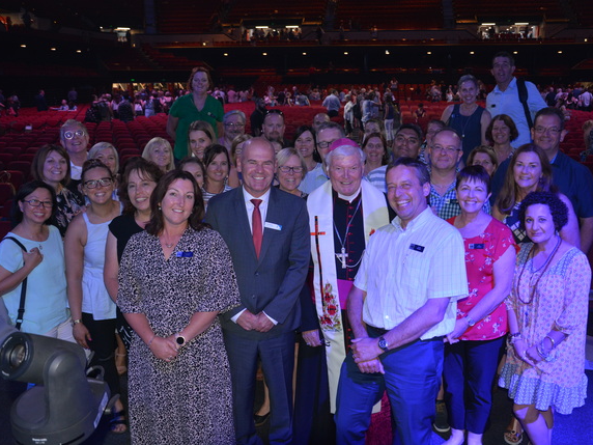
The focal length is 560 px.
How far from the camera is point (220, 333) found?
2887mm

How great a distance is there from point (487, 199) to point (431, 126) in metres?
2.00

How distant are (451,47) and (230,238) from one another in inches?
1188

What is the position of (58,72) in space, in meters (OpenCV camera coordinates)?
(-11.87, -7.50, 27.95)

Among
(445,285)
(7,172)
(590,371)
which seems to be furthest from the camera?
(7,172)

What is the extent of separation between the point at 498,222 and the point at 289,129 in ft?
37.2

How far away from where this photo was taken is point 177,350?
2.72 m

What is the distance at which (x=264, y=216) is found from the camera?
305 cm

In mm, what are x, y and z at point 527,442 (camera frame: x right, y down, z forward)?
(1410, 1343, 3382)

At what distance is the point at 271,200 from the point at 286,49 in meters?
30.1

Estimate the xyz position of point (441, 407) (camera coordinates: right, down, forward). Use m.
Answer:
(0.99, 1.27, 3.81)

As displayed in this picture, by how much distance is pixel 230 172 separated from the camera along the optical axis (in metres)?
4.47

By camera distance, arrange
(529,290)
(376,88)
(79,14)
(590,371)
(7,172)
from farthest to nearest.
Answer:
(79,14)
(376,88)
(7,172)
(590,371)
(529,290)

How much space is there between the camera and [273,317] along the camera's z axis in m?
2.90

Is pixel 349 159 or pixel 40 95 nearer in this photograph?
pixel 349 159

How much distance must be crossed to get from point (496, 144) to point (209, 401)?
3.42m

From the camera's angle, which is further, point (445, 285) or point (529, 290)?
point (529, 290)

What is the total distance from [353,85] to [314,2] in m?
9.32

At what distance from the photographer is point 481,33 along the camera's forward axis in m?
33.4

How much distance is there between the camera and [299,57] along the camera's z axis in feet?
110

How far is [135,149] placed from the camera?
10107mm

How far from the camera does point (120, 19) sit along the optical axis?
35.4 metres

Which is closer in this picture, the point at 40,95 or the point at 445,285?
the point at 445,285
